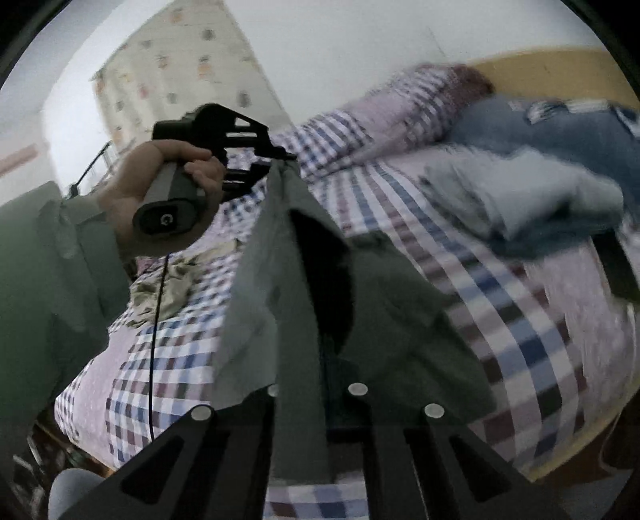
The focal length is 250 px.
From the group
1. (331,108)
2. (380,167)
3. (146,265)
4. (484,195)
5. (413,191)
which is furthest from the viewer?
(331,108)

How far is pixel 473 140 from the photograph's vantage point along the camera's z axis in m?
0.67

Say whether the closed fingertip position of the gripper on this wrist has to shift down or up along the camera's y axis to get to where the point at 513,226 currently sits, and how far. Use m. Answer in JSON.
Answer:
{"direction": "up", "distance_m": 0.096}

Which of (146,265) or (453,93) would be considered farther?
(146,265)

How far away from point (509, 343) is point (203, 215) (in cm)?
26.2

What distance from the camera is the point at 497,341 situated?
16.7 centimetres

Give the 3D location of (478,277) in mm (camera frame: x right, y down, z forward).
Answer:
(187, -1, 239)

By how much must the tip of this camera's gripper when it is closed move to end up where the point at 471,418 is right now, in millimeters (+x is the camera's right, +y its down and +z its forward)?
(115, 68, 4)

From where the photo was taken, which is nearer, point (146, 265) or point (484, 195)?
point (484, 195)

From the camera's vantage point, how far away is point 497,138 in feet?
1.74

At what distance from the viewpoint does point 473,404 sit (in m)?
0.14

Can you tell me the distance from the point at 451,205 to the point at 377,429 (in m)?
0.40

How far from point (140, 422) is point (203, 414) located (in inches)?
13.74

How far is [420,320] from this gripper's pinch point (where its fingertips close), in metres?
0.13

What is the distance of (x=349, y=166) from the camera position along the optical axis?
0.86 metres

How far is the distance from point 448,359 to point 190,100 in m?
1.73

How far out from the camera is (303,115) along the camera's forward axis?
1.18 meters

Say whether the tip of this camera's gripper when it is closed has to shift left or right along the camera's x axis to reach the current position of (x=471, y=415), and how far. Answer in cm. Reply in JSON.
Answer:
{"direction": "right", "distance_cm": 11.5}

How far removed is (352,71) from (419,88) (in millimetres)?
546

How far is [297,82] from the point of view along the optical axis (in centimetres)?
106.1

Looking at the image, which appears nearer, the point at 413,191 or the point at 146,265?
the point at 413,191

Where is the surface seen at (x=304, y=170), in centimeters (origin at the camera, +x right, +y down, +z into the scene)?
(-4.5, -41.4, 88.5)

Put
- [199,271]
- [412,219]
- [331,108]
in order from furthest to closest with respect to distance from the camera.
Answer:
[331,108] → [199,271] → [412,219]

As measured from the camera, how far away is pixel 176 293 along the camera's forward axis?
0.50 metres

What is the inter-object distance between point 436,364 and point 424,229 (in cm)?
28.6

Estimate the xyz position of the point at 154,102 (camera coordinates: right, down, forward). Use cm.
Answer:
(-107.7, -116.8, 104.7)

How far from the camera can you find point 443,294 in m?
0.24
